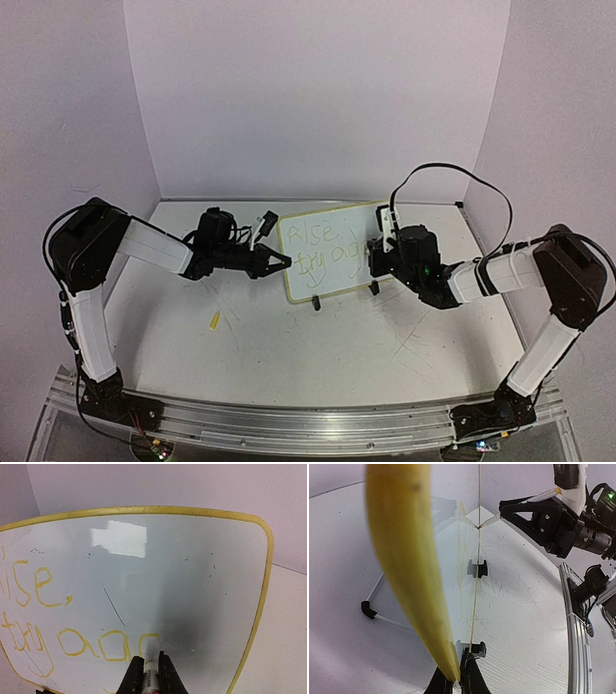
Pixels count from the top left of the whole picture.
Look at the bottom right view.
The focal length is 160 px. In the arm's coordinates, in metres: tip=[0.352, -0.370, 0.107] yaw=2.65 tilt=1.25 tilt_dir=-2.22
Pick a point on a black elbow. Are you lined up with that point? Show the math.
Black elbow: pixel (369, 610)
Where the gripper would land if lowered straight down: (419, 676)
Gap right in the picture ~ -0.076 m
Gap up in the picture ~ 0.067 m
Picture right, in the arm's axes = (cos(yaw), sin(yaw)) = (cos(2.65), sin(2.65)) = (-0.882, 0.472)
Picture up, in the arm's axes = (-sin(yaw), cos(yaw)) = (-0.472, -0.882)
Move = gap right * picture right + gap up * picture up = -0.076 * (-0.882, 0.472) + 0.067 * (-0.472, -0.882) = (0.035, -0.095) m
Target = tip + move = (0.352, -0.370) + (0.035, -0.095) = (0.387, -0.465) m
Distance to move = sqrt(0.035**2 + (-0.095)**2) = 0.101 m
Lined up (within 0.02 m)? 0.101 >= 0.02, so no
